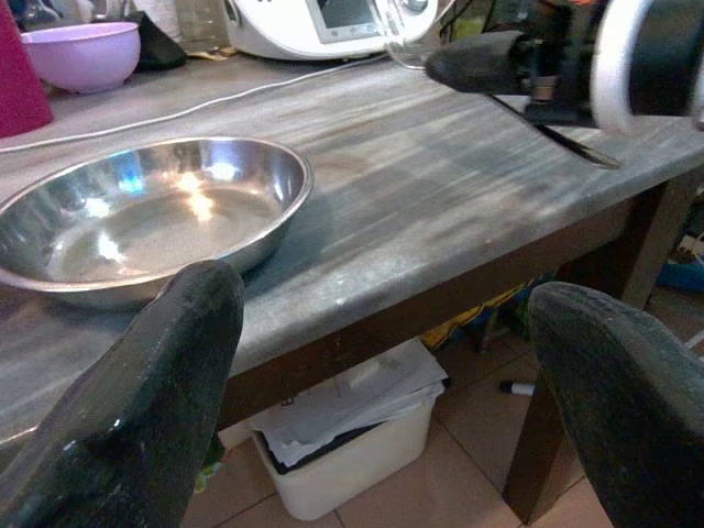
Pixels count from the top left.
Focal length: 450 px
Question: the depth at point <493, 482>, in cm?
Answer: 84.5

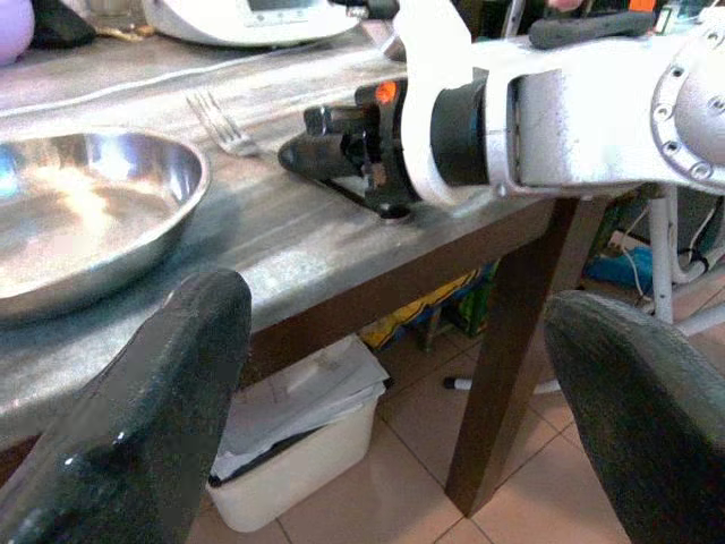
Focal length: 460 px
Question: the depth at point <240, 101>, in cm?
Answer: 40.8

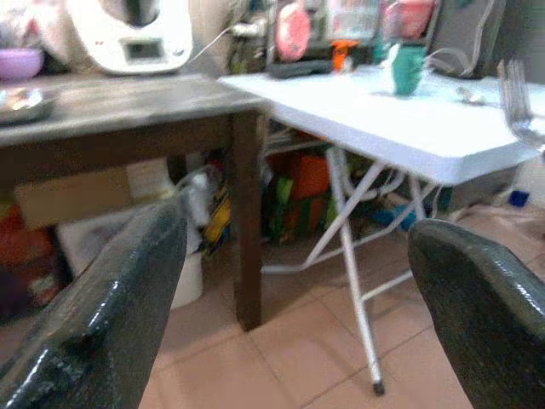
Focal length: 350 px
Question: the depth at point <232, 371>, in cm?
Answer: 95.2

